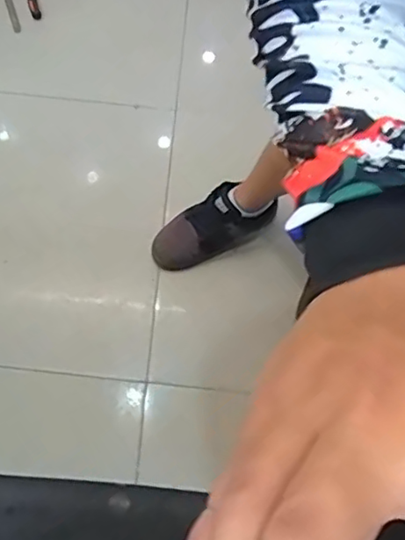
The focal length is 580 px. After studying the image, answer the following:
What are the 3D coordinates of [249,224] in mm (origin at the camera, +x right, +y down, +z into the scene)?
(90, -89, 1105)

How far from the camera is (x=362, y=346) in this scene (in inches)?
7.55

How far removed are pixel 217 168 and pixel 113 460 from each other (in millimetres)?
589

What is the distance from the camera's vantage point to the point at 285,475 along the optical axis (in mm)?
169

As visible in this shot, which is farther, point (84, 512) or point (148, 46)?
point (148, 46)

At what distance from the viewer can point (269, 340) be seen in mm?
1101

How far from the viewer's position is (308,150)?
24.6 centimetres

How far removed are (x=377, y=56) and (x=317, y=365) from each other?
5.68 inches

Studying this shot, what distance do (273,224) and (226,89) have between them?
31.7 cm

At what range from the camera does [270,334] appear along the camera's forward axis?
1104 millimetres

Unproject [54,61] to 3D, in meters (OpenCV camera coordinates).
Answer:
(-0.360, -0.505, 1.333)

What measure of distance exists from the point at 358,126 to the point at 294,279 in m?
0.90

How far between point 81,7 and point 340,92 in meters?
1.32

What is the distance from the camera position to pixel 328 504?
15.5cm

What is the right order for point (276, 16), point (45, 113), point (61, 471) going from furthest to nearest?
point (45, 113) > point (61, 471) > point (276, 16)

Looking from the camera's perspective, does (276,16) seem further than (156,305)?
No

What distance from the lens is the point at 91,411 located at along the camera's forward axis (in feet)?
3.65

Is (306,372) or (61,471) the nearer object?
(306,372)

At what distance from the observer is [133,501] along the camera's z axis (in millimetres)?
287

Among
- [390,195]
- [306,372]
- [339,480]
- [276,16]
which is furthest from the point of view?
[276,16]

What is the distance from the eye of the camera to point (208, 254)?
111.0 cm

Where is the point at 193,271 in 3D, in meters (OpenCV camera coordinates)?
(-0.018, 0.001, 1.124)

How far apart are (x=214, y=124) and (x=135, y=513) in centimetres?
99.2
